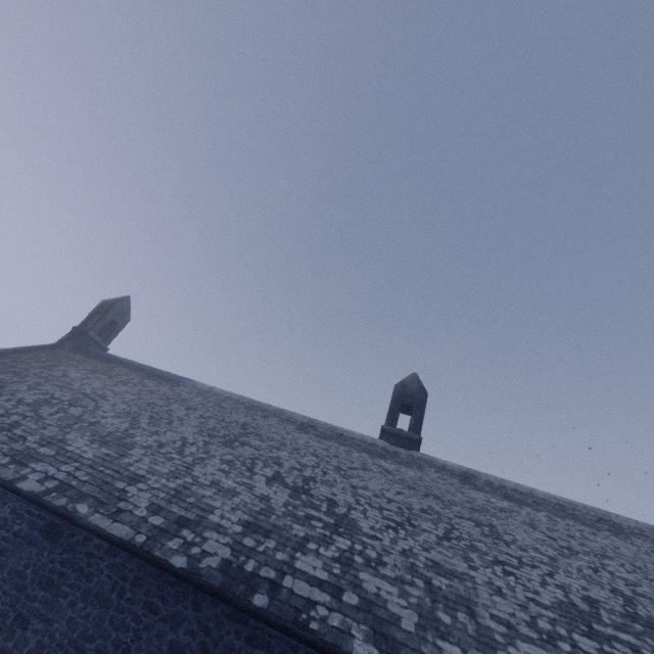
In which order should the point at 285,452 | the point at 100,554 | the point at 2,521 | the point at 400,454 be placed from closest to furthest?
1. the point at 100,554
2. the point at 2,521
3. the point at 285,452
4. the point at 400,454

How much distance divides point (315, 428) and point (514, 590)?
8.91 meters

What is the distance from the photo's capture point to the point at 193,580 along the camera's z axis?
691 centimetres

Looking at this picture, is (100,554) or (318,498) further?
(318,498)

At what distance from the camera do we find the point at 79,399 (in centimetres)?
1339

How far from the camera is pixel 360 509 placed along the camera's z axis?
10172 mm

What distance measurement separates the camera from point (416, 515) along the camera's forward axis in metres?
10.5

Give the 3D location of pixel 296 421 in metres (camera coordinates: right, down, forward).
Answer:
(-1.43, 4.48, 15.48)

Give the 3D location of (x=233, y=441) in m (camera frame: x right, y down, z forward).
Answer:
(-3.58, 4.40, 12.52)

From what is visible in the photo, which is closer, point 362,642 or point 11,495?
point 362,642

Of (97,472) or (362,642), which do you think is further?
(97,472)

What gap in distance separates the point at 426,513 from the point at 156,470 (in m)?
8.67

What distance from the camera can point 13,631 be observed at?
22.4 feet

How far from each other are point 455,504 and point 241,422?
8.94 m

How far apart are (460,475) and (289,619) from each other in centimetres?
938

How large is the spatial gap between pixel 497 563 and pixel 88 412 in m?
14.7

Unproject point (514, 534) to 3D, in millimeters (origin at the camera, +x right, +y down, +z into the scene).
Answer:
(5999, 6653, 10461)

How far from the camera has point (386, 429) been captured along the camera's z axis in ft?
49.7

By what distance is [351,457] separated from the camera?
1332cm

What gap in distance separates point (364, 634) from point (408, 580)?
6.21 ft

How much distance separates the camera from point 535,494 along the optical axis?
12953 mm

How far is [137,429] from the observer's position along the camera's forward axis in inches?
472

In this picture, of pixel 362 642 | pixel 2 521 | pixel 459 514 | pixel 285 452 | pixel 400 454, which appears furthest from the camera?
pixel 400 454
